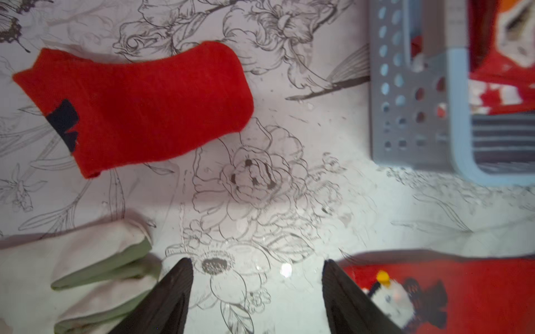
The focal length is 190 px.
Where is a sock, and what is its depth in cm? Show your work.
Position in the image: (138, 113)
Endpoints: (46, 118), (242, 70)
Size in the image = sqrt((242 - 46)^2 + (118 - 70)^2) = 202 px
Real size ≈ 15.3 cm
Depth = focal length * real size / size in the image = 190 * 15.3 / 202 = 14.4 cm
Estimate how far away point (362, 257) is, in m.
0.179
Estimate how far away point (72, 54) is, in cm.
16.2
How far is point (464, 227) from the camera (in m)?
0.185
